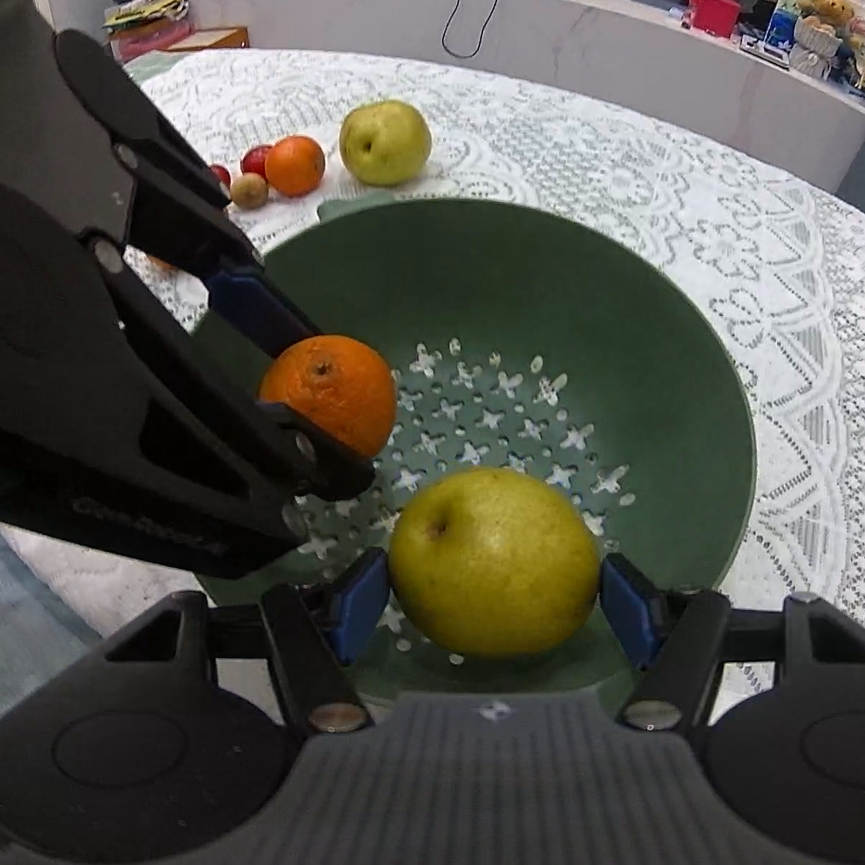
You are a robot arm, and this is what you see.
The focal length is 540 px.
Q1. In a nearest-first ordering of the orange seen at column 335, row 381 and the perforated colander by distance from the camera, would placing the perforated colander first be wrong or correct?
A1. wrong

Q2. If the photo were read like a map with north at the top, which of the orange seen at column 335, row 381 or the apple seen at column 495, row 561 would be further south?
A2. the apple

Q3. Someone named the side of the orange seen at column 335, row 381 that the apple is on and got it right. Which side did they name, left or right?
A3. right

Q4. To keep a tool well away from the apple, on which side of the orange seen at column 335, row 381 should it wait, left or right in the image?
A4. left

Q5. Is `depth(the apple) - depth(the perforated colander)` negative or positive?
A5. negative

